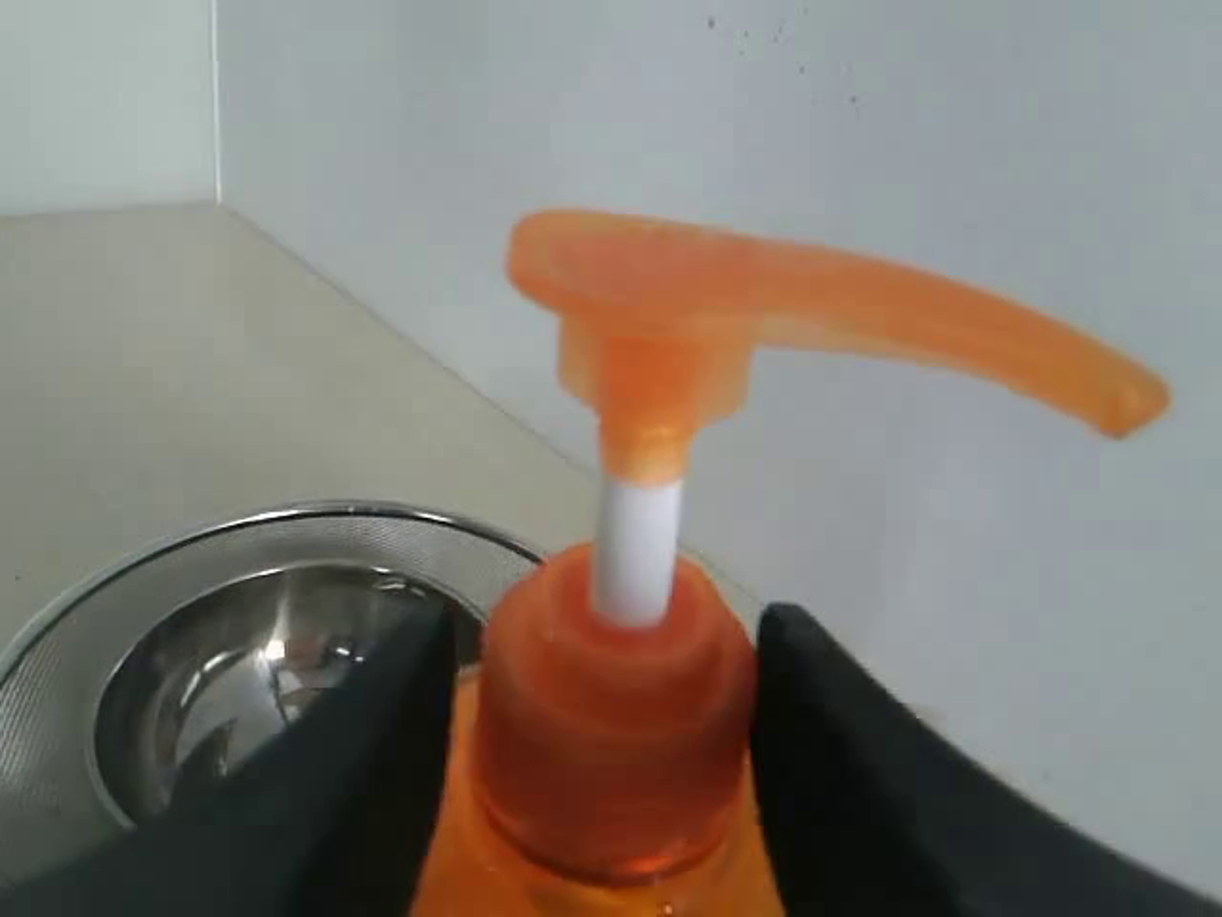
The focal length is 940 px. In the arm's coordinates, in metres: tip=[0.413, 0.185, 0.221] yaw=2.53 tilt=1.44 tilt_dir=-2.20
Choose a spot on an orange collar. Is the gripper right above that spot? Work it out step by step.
Orange collar: at (611, 726)
Going straight down, the gripper lands at: (604, 667)
Offset right in the picture ≈ -0.001 m
Offset up in the picture ≈ -0.018 m
Picture right, in the arm's axes = (cos(yaw), sin(yaw)) = (cos(2.53), sin(2.53)) = (-0.819, 0.574)
Picture up, in the arm's axes = (-sin(yaw), cos(yaw)) = (-0.574, -0.819)
Move = offset right · picture right + offset up · picture up = -0.001 · (-0.819, 0.574) + (-0.018) · (-0.574, -0.819) = (0.011, 0.014) m
Target = tip + move = (0.413, 0.185) + (0.011, 0.014) = (0.424, 0.199) m
Length of the move = √(0.011² + 0.014²) = 0.018 m
Lined up (within 0.02 m)? 0.018 < 0.02, so yes
